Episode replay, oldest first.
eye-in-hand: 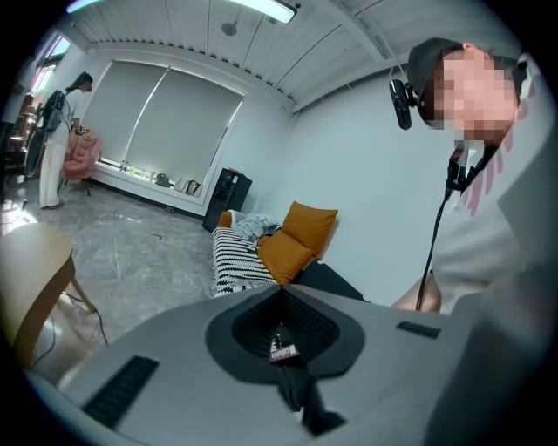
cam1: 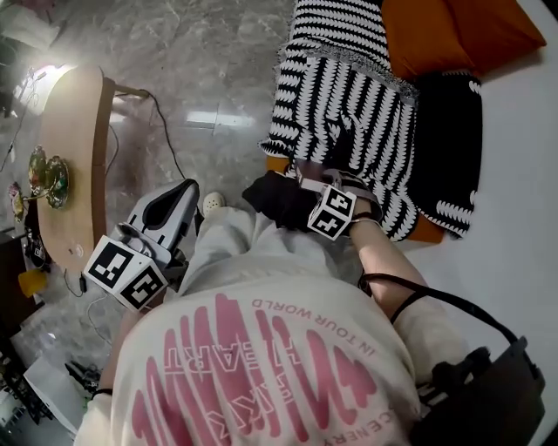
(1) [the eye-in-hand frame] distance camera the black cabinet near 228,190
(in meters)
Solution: Roughly 1.85 meters.
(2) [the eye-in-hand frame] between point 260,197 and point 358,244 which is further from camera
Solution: Point 260,197 is further.
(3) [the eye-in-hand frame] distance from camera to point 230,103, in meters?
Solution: Approximately 1.85 meters.
